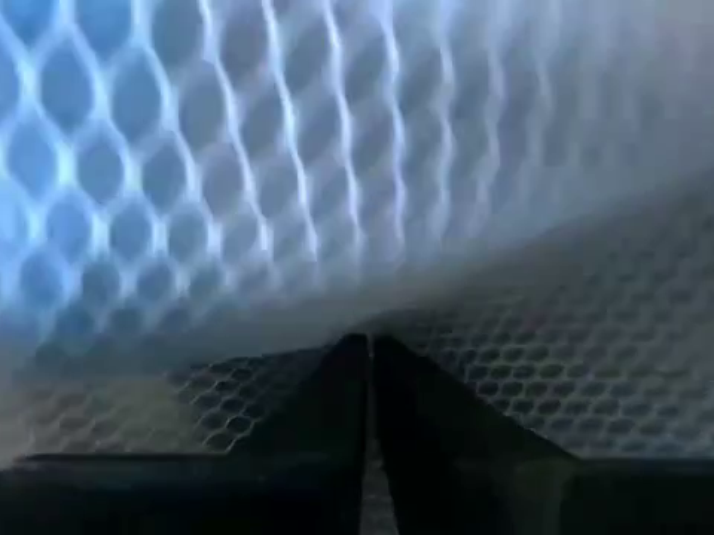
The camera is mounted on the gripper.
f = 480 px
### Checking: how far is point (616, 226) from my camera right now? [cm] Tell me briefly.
Relative to the camera, point (616, 226) sits at a depth of 10cm.

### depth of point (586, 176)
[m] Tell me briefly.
Point (586, 176) lies at roughly 0.10m from the camera.

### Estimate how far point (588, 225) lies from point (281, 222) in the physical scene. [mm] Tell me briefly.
The actual distance between point (281, 222) and point (588, 225) is close to 64mm.

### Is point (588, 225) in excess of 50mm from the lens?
Yep.

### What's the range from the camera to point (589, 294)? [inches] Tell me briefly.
Point (589, 294) appears at a camera distance of 4in.

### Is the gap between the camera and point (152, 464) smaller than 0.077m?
Yep.

